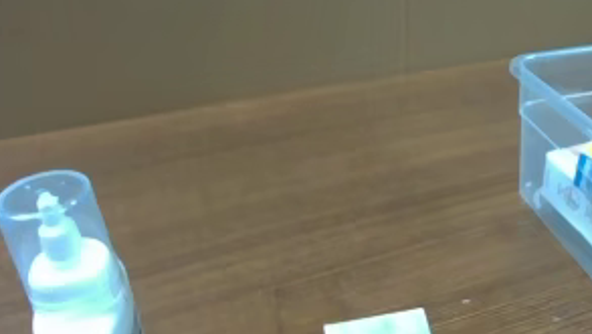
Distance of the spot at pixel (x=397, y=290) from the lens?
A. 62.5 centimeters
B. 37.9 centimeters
B. 37.9 centimeters
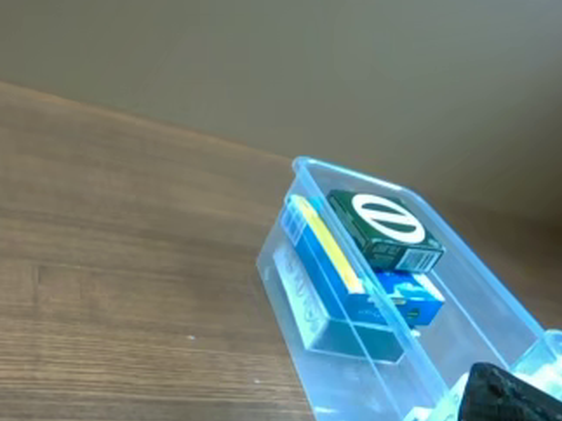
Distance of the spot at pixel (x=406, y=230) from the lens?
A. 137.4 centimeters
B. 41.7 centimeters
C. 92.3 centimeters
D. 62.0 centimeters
B. 41.7 centimeters
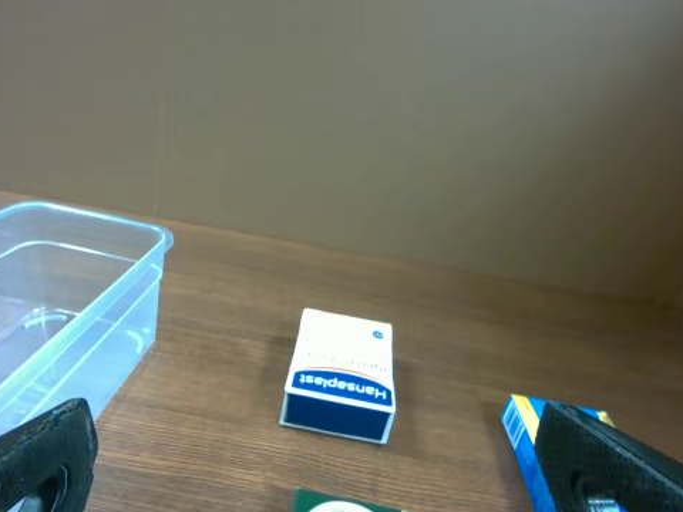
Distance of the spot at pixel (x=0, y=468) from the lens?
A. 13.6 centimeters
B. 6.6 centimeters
B. 6.6 centimeters
